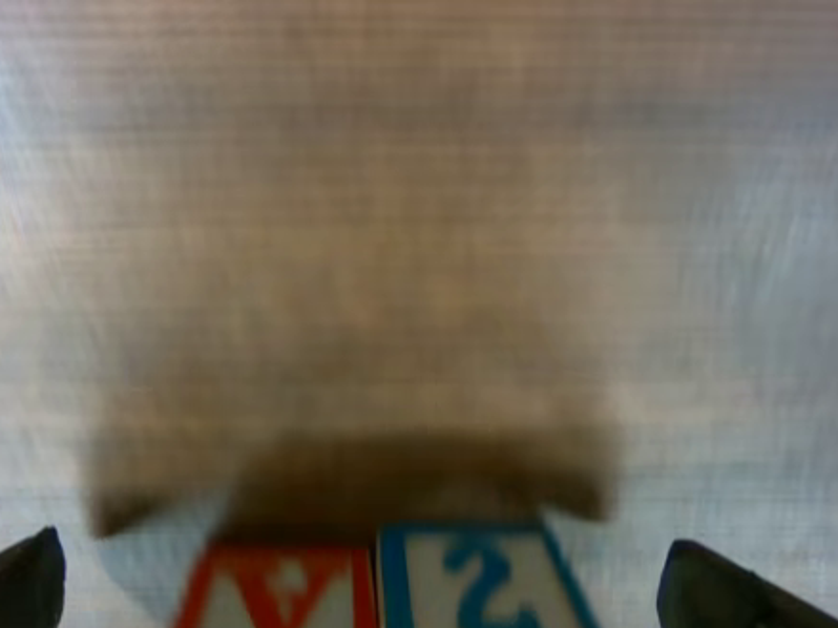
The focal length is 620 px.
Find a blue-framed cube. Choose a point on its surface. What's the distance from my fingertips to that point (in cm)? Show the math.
Where the fingertips would meet: pixel (361, 569), depth ~ 9.5 cm
Blue-framed cube: pixel (489, 621), depth ~ 8.1 cm
Forward = object depth - fingertip depth = 8.1 - 9.5 = -1.4 cm
Right of the fingertips ~ 1.7 cm
Down from the fingertips ~ 0.2 cm
Distance = sqrt(forward**2 + right**2 + down**2) = sqrt((-1.4)**2 + 1.7**2 + 0.2**2) = 2.2 cm
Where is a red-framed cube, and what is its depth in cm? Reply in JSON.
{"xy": [277, 619], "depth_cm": 8.7}
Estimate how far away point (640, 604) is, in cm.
11.1
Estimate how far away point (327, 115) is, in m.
0.083
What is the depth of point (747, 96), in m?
0.083
